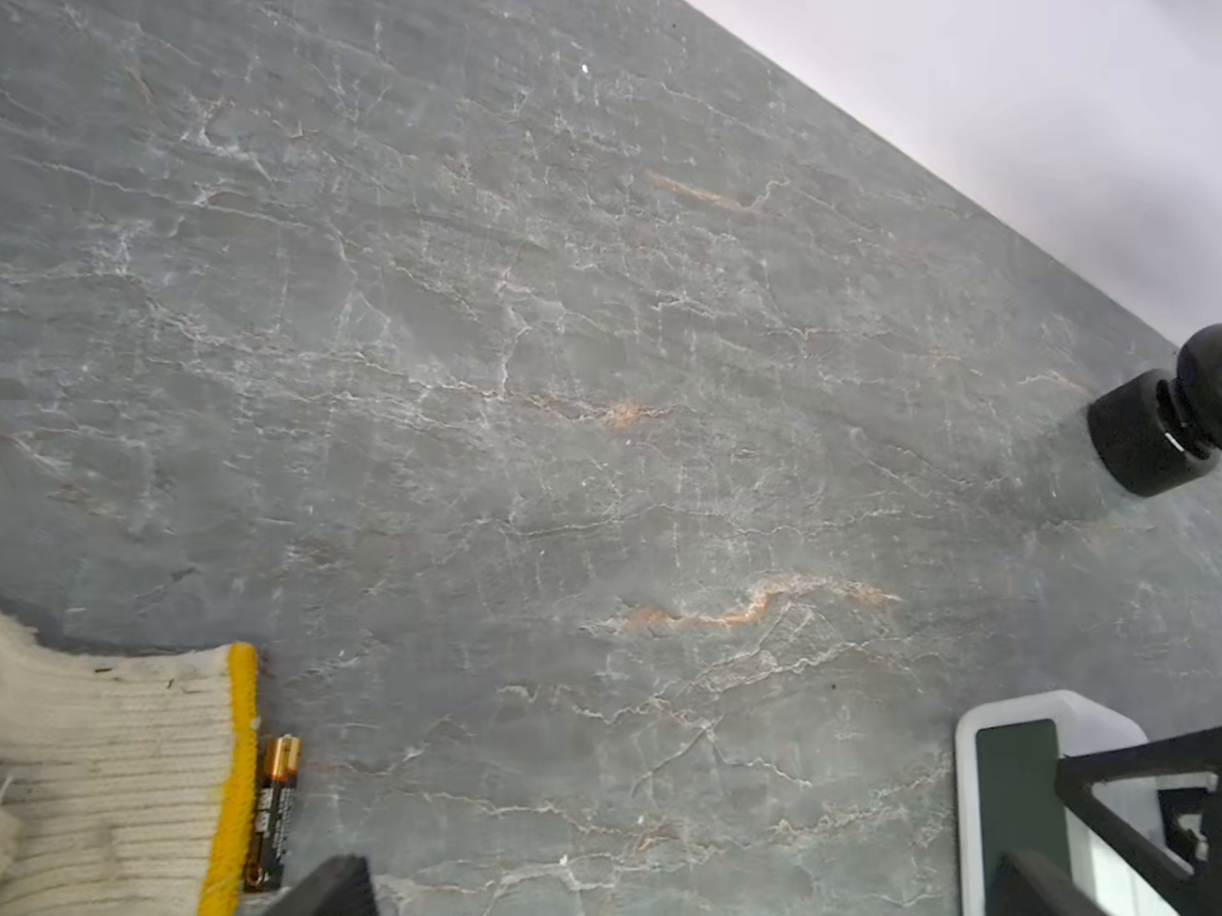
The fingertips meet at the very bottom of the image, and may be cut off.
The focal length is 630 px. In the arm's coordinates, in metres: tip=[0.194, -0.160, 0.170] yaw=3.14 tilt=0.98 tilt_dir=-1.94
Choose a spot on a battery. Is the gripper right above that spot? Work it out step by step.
Battery: pixel (279, 766)
Spot straight below the gripper: (453, 861)
Gap right in the picture ≈ -0.059 m
Gap up in the picture ≈ 0.027 m
Picture right, in the arm's axes = (cos(yaw), sin(yaw)) = (cos(3.14), sin(3.14)) = (-1.000, 0.002)
Picture up, in the arm's axes = (-sin(yaw), cos(yaw)) = (-0.002, -1.000)
Move = gap right * picture right + gap up * picture up = -0.059 * (-1.000, 0.002) + 0.027 * (-0.002, -1.000) = (0.059, -0.027) m
Target = tip + move = (0.194, -0.160) + (0.059, -0.027) = (0.253, -0.187) m
Distance to move = sqrt(0.059^2 + (-0.027)^2) = 0.065 m
Lined up (within 0.02 m)? 0.065 >= 0.02, so no
